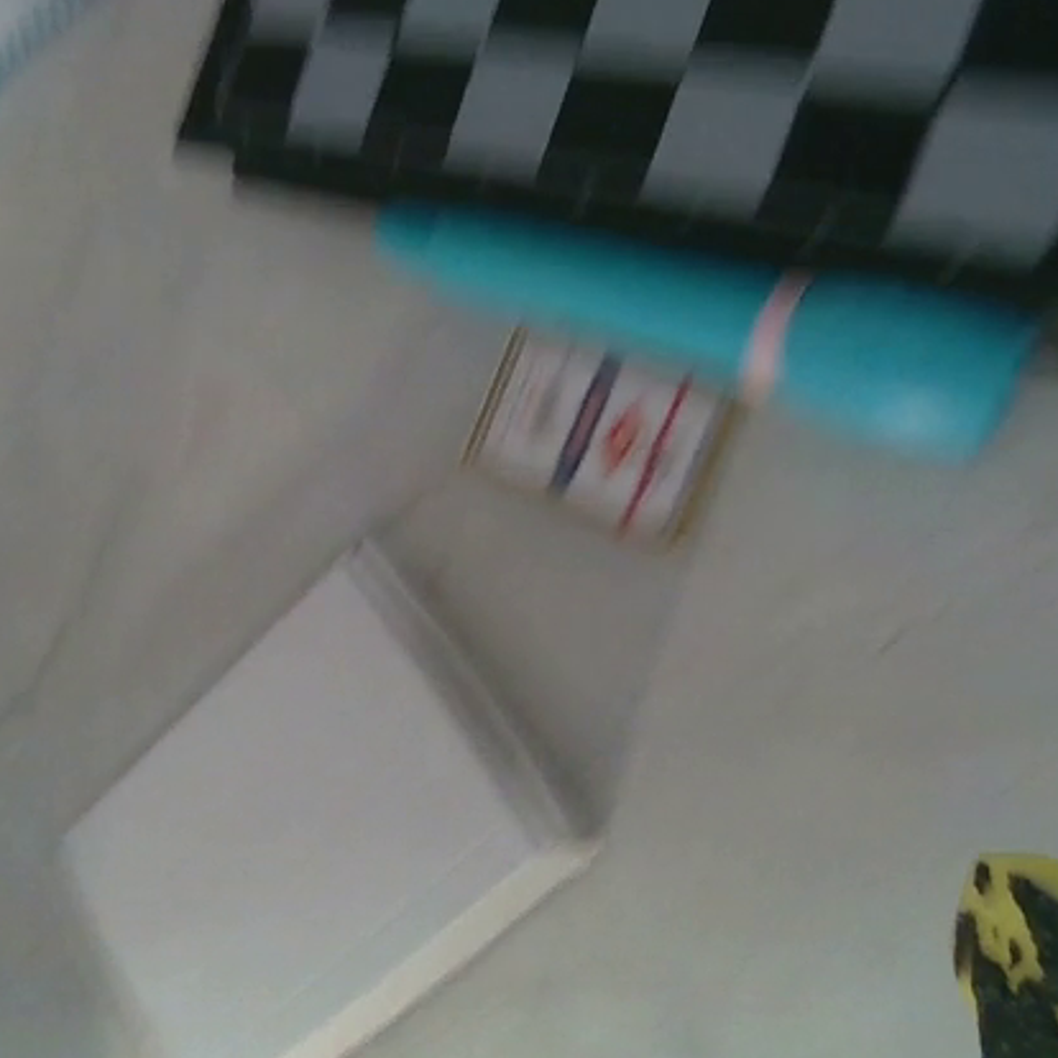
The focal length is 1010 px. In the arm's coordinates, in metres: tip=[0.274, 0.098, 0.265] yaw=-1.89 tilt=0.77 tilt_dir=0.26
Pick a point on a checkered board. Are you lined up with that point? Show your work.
Checkered board: pixel (836, 90)
Going straight down, the gripper lands at: (832, 761)
Gap right in the image ≈ 0.022 m
Gap up in the image ≈ 0.199 m
Image right, in the arm's axes = (cos(yaw), sin(yaw)) = (cos(-1.89), sin(-1.89)) = (-0.314, -0.949)
Image up, in the arm's axes = (-sin(yaw), cos(yaw)) = (0.949, -0.314)
Move = gap right × image right + gap up × image up = 0.022 × (-0.314, -0.949) + 0.199 × (0.949, -0.314) = (0.182, -0.083) m
Target = tip + move = (0.274, 0.098) + (0.182, -0.083) = (0.456, 0.015) m
Length of the move = √(0.182² + (-0.083)²) = 0.200 m
Lined up (within 0.02 m)? 0.200 ≥ 0.02, so no
